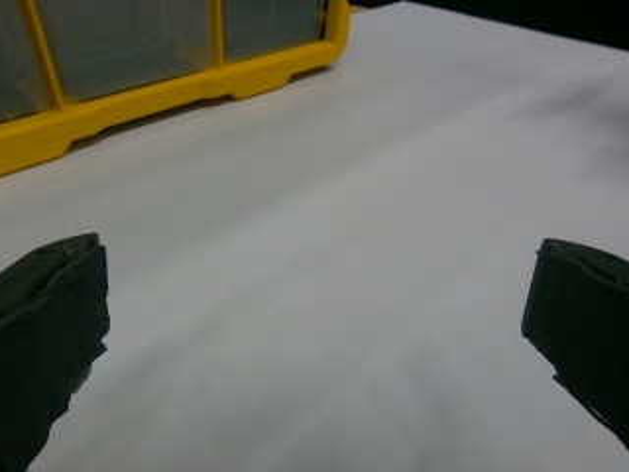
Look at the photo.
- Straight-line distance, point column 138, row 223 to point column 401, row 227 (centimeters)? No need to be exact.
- 14 cm
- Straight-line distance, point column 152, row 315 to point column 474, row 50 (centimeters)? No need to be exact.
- 46 cm
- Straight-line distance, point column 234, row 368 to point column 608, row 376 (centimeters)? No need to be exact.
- 11 cm
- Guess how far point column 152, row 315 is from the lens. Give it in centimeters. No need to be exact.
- 17 cm
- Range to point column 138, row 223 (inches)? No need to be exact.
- 8 in
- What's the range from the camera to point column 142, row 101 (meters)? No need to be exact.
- 0.28 m
